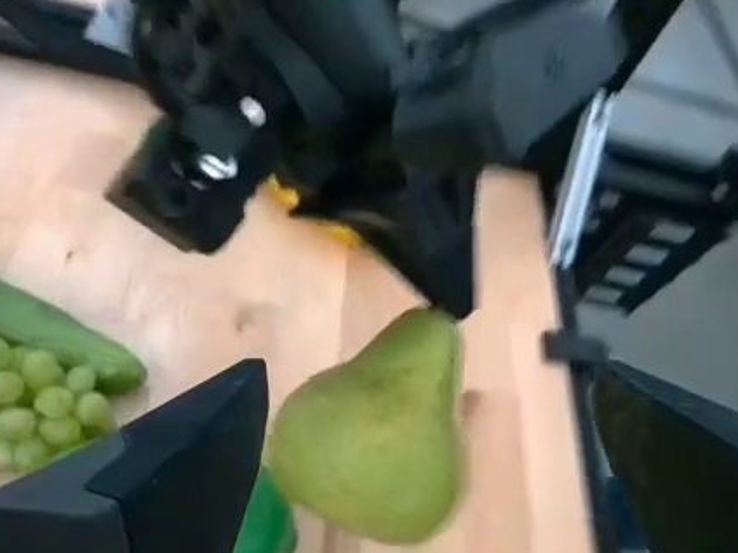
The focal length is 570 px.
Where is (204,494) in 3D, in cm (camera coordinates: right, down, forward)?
(-2.3, 3.1, 7.8)

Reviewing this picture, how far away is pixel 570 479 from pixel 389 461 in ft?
0.861

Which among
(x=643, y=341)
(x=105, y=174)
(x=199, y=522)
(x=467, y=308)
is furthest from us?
(x=643, y=341)

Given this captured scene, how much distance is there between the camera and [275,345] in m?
0.399

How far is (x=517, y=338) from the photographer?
0.452 metres

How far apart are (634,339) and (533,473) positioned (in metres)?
1.359

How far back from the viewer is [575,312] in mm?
481

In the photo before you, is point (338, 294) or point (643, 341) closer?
point (338, 294)

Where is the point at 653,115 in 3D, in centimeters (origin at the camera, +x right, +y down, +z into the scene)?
(110.0, -62.1, 216.6)

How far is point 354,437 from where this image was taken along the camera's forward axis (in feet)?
0.612

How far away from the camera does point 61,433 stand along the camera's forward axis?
0.971 ft

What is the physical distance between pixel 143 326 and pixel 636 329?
154.0 centimetres

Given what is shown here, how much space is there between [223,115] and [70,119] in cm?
39.3

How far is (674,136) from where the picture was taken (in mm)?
2125

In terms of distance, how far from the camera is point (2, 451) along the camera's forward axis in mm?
293

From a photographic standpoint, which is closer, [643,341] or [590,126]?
[590,126]

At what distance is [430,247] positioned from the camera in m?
0.209

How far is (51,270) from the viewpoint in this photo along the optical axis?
0.393 m

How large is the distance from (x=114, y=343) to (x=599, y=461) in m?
0.344

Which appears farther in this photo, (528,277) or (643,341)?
(643,341)

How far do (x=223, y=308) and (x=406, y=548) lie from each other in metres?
0.204

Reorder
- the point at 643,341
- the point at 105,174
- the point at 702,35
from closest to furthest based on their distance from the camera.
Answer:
the point at 105,174 → the point at 643,341 → the point at 702,35

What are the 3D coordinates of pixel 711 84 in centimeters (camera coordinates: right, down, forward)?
(148.7, -83.5, 243.2)
